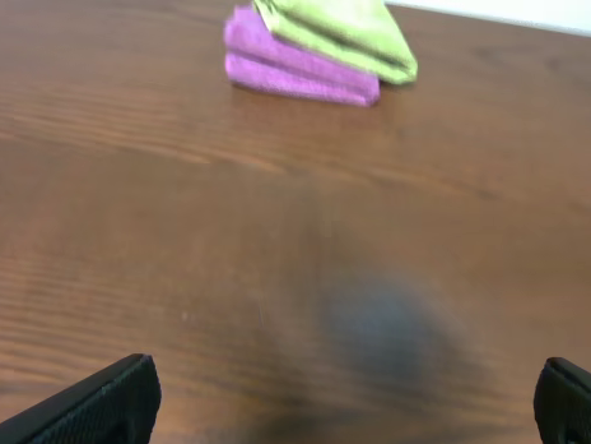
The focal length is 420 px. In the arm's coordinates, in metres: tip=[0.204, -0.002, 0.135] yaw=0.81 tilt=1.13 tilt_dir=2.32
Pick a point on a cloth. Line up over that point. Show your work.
Cloth: at (268, 64)
Going straight down, the gripper lands: below the picture
Error right in the picture ≈ -0.056 m
Error up in the picture ≈ 0.321 m
Picture right, in the arm's axes = (cos(yaw), sin(yaw)) = (cos(0.81), sin(0.81)) = (0.689, 0.724)
Picture up, in the arm's axes = (-sin(yaw), cos(yaw)) = (-0.724, 0.689)
Move = error right × picture right + error up × picture up = -0.056 × (0.689, 0.724) + 0.321 × (-0.724, 0.689) = (-0.271, 0.181) m
Target = tip + move = (0.204, -0.002) + (-0.271, 0.181) = (-0.067, 0.179) m
Distance to move = √((-0.271)² + 0.181²) = 0.326 m
Lined up before the move (within 0.02 m)? 0.326 ≥ 0.02, so no
